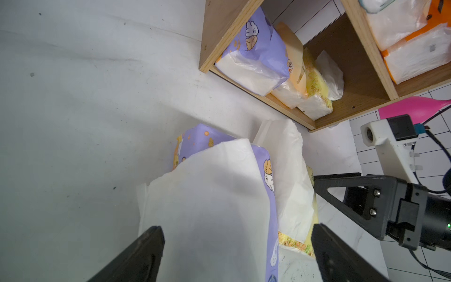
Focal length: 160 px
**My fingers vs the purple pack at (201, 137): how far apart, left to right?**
left 2.6 centimetres

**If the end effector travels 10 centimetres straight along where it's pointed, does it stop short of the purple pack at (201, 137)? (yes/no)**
no

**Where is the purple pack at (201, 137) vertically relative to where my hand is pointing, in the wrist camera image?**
up 3.1 centimetres

